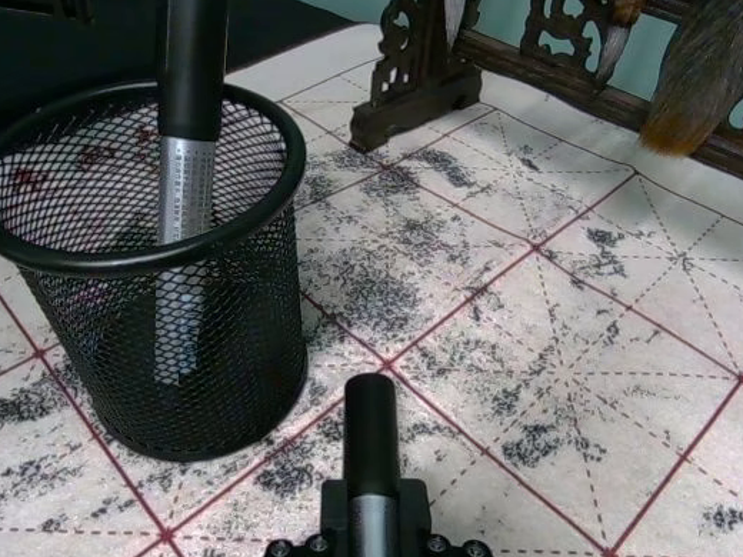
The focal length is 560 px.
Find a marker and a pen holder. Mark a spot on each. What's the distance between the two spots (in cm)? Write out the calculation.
Marker: at (370, 429), depth ≈ 16.8 cm
Pen holder: at (202, 349), depth ≈ 15.8 cm
Difference in the image plane ≈ 5.4 cm
Depth difference = 16.8 - 15.8 = 1.0 cm
Straight-line distance = √(difference in the image plane² + depth difference²) = √(5.4² + 1.0²) = 5.5 cm
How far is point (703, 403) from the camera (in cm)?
21.4
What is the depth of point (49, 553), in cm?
17.5
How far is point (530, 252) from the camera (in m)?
0.27
